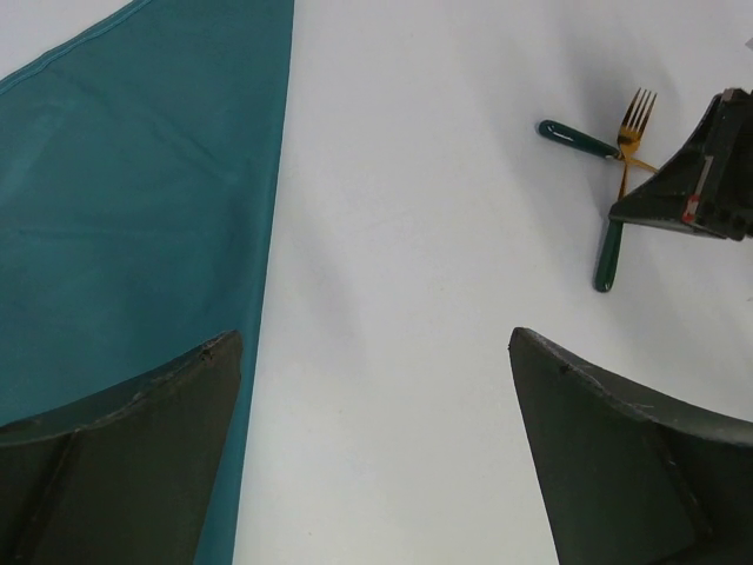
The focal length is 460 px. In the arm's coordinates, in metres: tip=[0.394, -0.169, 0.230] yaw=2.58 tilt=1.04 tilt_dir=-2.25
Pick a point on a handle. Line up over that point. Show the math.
Handle: at (553, 130)
Where the gripper would land: (321, 349)
Offset right in the image: about 0.210 m
Offset up in the image: about 0.199 m
Image right, in the arm's axes = (cos(yaw), sin(yaw)) = (cos(2.58), sin(2.58)) = (-0.846, 0.533)
Image up, in the arm's axes = (-sin(yaw), cos(yaw)) = (-0.533, -0.846)
Move = offset right * image right + offset up * image up = 0.210 * (-0.846, 0.533) + 0.199 * (-0.533, -0.846) = (-0.284, -0.056) m
New position = tip + move = (0.394, -0.169) + (-0.284, -0.056) = (0.110, -0.225) m
Distance to move = sqrt((-0.284)^2 + (-0.056)^2) = 0.289 m
Lined up to begin with (within 0.02 m)? 0.289 >= 0.02, so no
